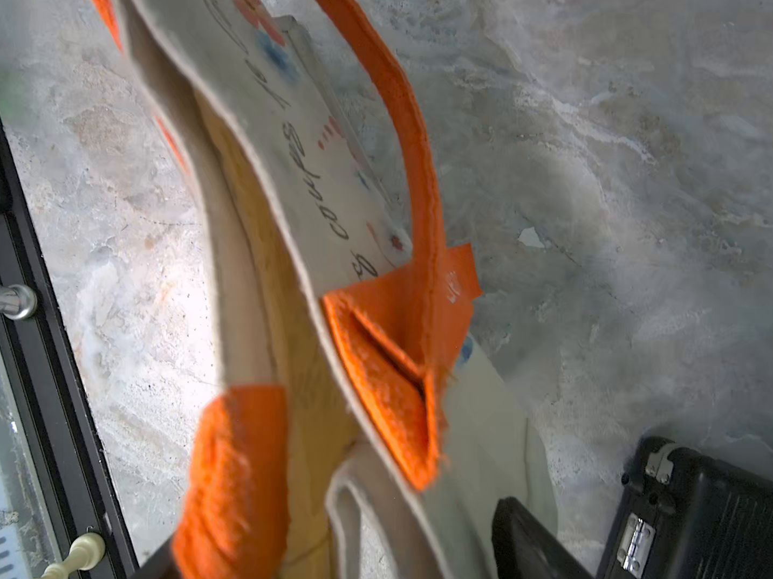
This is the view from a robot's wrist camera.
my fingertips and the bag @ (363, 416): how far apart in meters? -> 0.039 m
